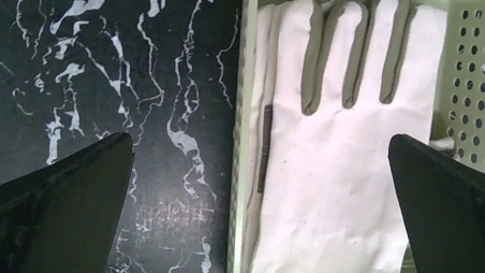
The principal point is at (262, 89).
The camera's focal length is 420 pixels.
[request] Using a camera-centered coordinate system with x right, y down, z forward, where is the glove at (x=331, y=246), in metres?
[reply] (0.057, 0.129, 0.346)
